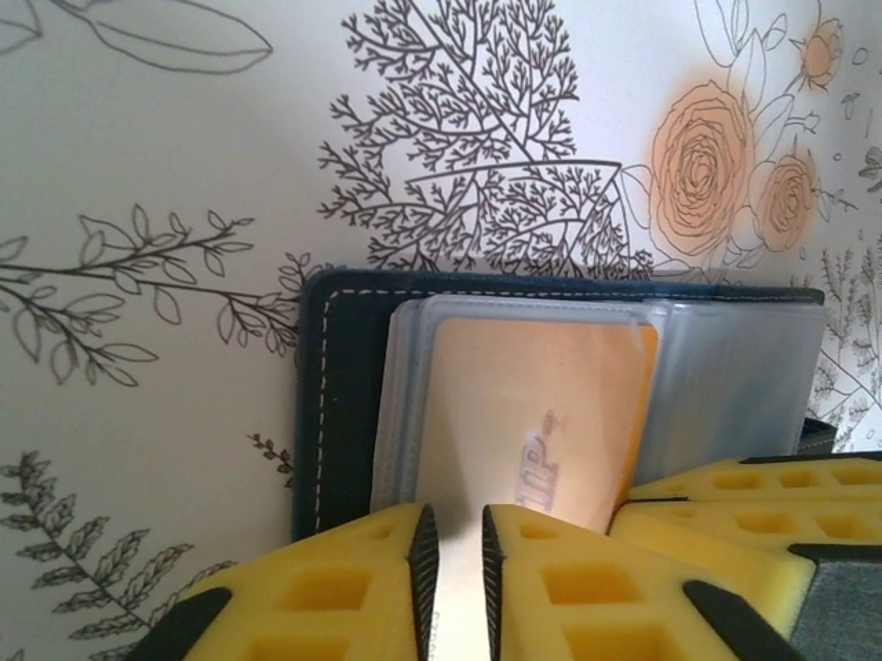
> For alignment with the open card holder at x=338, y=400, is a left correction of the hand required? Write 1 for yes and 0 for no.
1
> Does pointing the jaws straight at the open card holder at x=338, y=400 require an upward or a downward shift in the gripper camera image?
up
